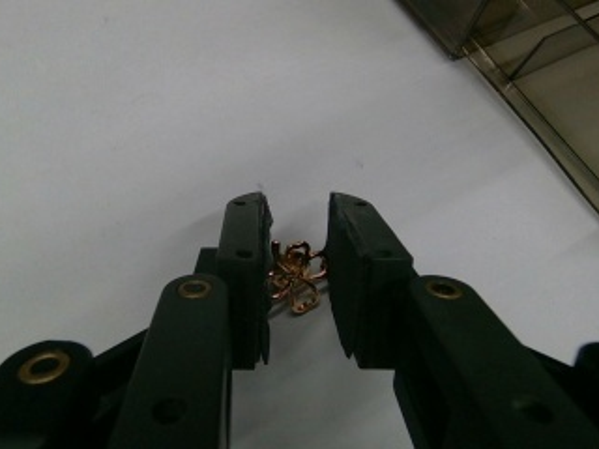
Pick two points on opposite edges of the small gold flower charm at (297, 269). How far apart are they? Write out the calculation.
Actual span: about 1.8 cm
Edges: (297, 242), (297, 313)
Span in pixels = 313 - 242 = 71 px
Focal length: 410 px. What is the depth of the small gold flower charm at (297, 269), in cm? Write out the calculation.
Depth = focal length * actual span / span in pixels = 410 * 1.8 / 71 = 10.4 cm
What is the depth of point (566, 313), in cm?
11.0
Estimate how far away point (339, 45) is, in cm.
14.6
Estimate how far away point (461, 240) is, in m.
0.118
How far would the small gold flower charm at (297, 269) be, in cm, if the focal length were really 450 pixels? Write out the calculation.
Depth = focal length * actual span / span in pixels = 450 * 1.8 / 71 = 11.4 cm
